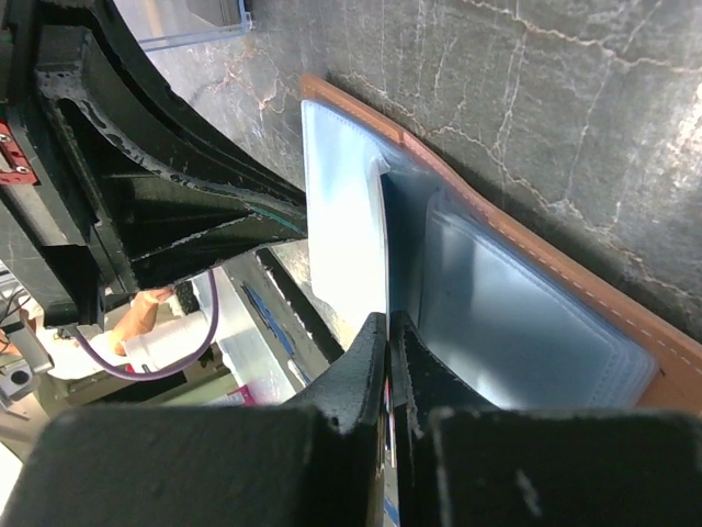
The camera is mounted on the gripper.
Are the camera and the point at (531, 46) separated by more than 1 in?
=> Yes
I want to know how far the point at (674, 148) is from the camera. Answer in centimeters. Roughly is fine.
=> 7 cm
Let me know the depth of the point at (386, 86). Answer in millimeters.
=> 138 mm
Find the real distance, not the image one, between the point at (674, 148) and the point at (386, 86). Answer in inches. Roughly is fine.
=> 3 in
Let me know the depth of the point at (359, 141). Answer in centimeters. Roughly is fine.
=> 15 cm
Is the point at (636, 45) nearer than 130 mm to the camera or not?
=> Yes
